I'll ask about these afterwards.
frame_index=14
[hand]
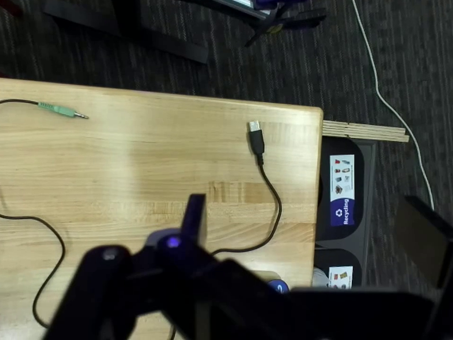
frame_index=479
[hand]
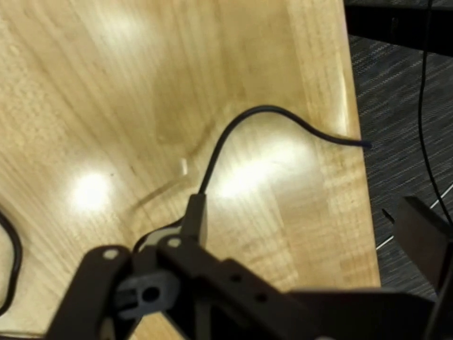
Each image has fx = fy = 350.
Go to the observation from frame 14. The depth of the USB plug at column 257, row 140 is 17in.
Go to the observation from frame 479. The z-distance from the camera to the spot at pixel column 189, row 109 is 6in.
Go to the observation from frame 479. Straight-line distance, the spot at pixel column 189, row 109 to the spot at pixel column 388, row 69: 50in.
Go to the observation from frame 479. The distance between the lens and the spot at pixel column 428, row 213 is 5in.
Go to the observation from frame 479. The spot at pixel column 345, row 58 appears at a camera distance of 6in.
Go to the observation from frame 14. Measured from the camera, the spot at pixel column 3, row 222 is 15in away.
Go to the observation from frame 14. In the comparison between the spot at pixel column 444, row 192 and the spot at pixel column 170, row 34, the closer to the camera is the spot at pixel column 170, row 34.
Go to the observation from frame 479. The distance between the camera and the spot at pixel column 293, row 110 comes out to 6in.
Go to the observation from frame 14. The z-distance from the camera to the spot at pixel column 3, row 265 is 15in.
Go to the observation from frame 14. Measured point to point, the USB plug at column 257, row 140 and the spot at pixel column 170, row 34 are 44in apart.
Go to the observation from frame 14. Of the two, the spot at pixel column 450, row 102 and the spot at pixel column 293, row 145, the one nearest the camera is the spot at pixel column 293, row 145.
